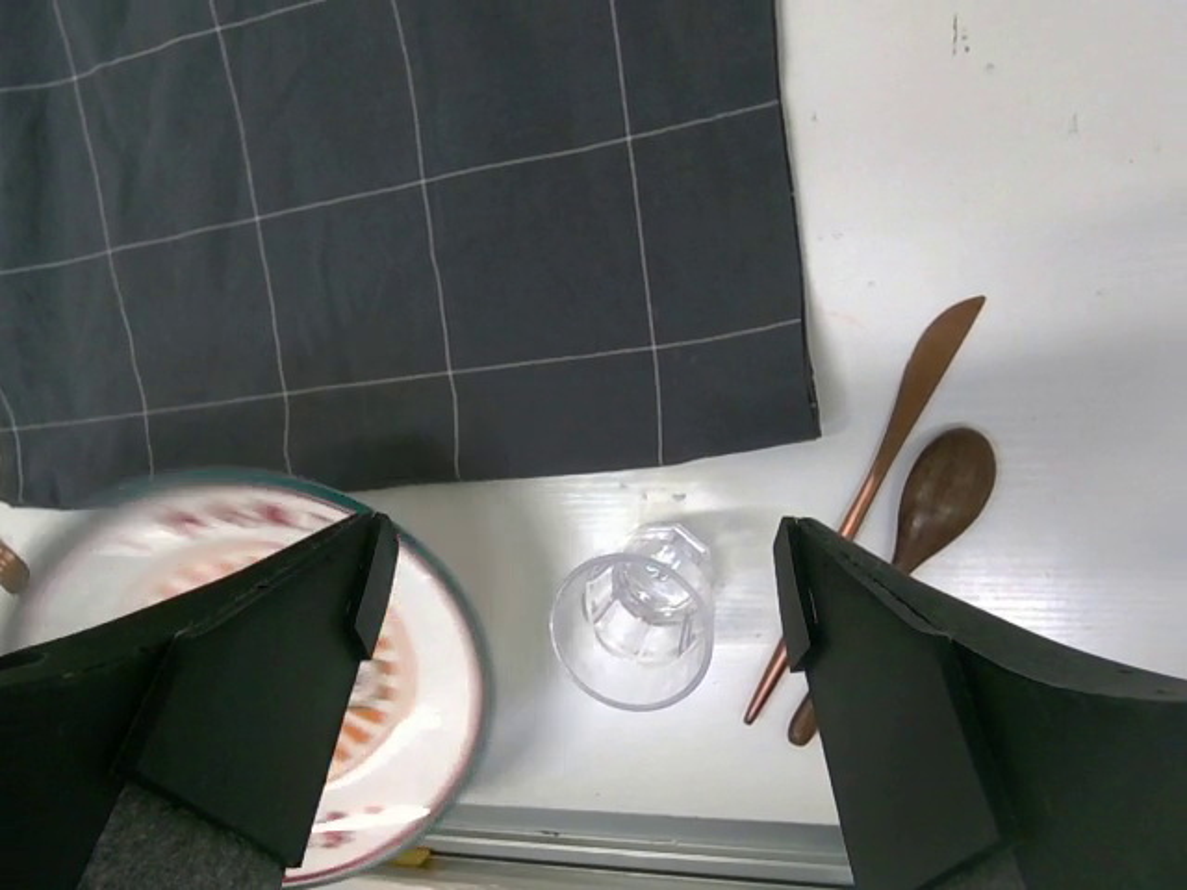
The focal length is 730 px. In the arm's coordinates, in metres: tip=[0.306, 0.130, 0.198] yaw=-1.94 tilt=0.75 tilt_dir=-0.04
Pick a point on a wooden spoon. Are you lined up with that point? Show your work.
Wooden spoon: pixel (954, 473)
Going straight down, the gripper lands at: (717, 420)
Error right in the picture ~ 0.096 m
Error up in the picture ~ -0.019 m
Picture right, in the arm's axes = (cos(yaw), sin(yaw)) = (cos(-1.94), sin(-1.94)) = (-0.361, -0.933)
Picture up, in the arm's axes = (-sin(yaw), cos(yaw)) = (0.933, -0.361)
Move = error right * picture right + error up * picture up = 0.096 * (-0.361, -0.933) + (-0.019) * (0.933, -0.361) = (-0.052, -0.083) m
Goal = tip + move = (0.306, 0.130) + (-0.052, -0.083) = (0.254, 0.047) m
Distance to move = sqrt((-0.052)**2 + (-0.083)**2) = 0.098 m
Lined up (within 0.02 m)? 0.098 >= 0.02, so no
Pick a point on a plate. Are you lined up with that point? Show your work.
Plate: pixel (175, 536)
Going straight down, the gripper lands at: (717, 420)
Error right in the picture ~ -0.208 m
Error up in the picture ~ -0.046 m
Picture right, in the arm's axes = (cos(yaw), sin(yaw)) = (cos(-1.94), sin(-1.94)) = (-0.361, -0.933)
Picture up, in the arm's axes = (-sin(yaw), cos(yaw)) = (0.933, -0.361)
Move = error right * picture right + error up * picture up = -0.208 * (-0.361, -0.933) + (-0.046) * (0.933, -0.361) = (0.032, 0.211) m
Goal = tip + move = (0.306, 0.130) + (0.032, 0.211) = (0.338, 0.341) m
Distance to move = sqrt(0.032**2 + 0.211**2) = 0.213 m
Lined up (within 0.02 m)? 0.213 >= 0.02, so no
